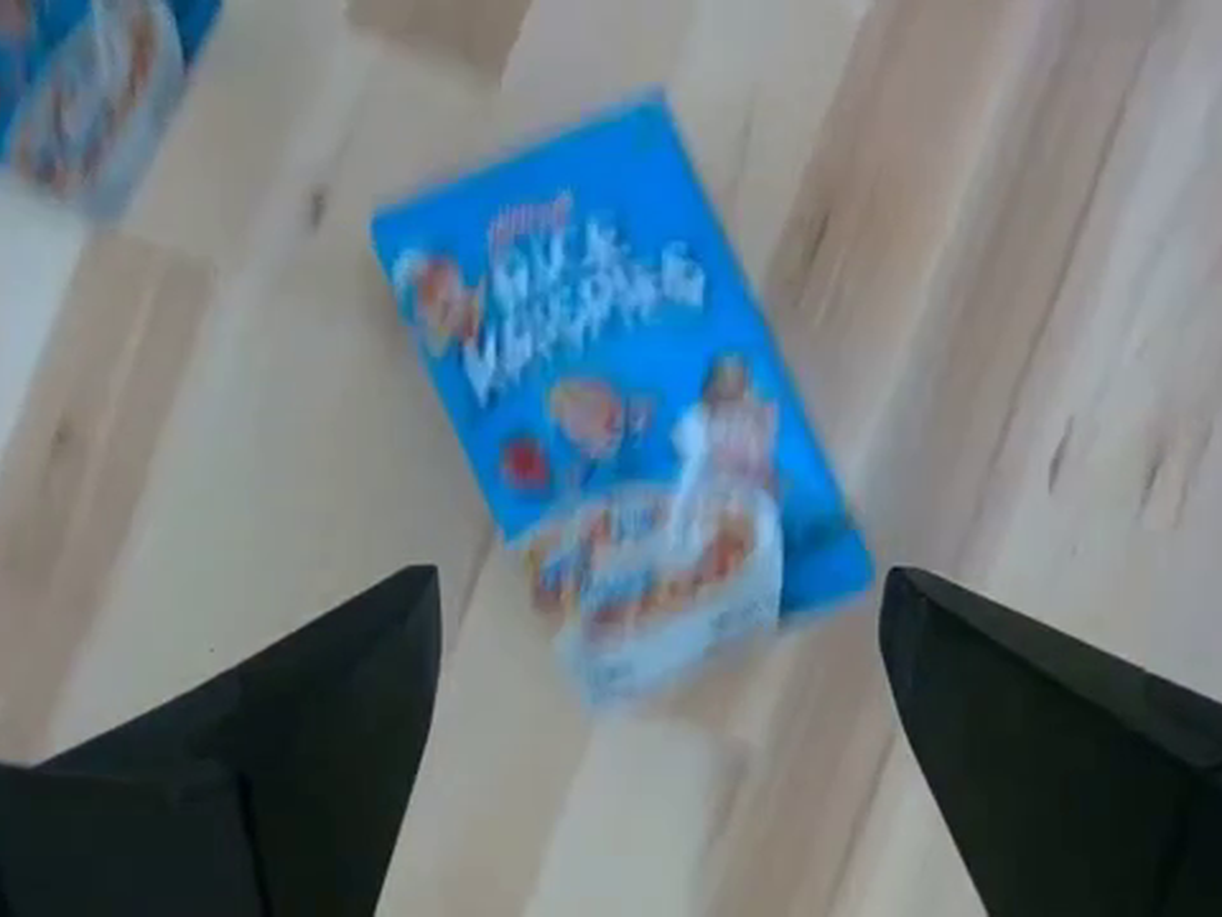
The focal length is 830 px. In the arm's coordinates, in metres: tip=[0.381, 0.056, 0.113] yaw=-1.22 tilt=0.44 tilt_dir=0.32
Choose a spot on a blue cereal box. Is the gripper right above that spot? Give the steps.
Blue cereal box: pixel (576, 304)
Going straight down, the gripper lands at: (633, 573)
Offset right in the image ≈ -0.013 m
Offset up in the image ≈ 0.060 m
Image right, in the arm's axes = (cos(yaw), sin(yaw)) = (cos(-1.22), sin(-1.22)) = (0.344, -0.939)
Image up, in the arm's axes = (-sin(yaw), cos(yaw)) = (0.939, 0.344)
Move = offset right · image right + offset up · image up = -0.013 · (0.344, -0.939) + 0.060 · (0.939, 0.344) = (0.052, 0.033) m
New position = tip + move = (0.381, 0.056) + (0.052, 0.033) = (0.433, 0.089) m
Distance to move = √(0.052² + 0.033²) = 0.062 m
Lined up (within 0.02 m)? 0.062 ≥ 0.02, so no
